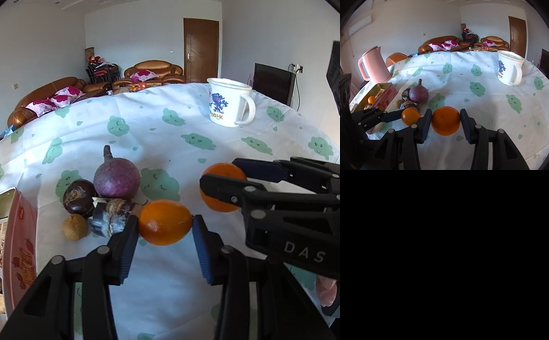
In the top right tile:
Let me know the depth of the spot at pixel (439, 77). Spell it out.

twenty-nine centimetres

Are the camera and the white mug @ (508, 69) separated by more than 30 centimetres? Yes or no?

no

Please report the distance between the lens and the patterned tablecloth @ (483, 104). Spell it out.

seventeen centimetres

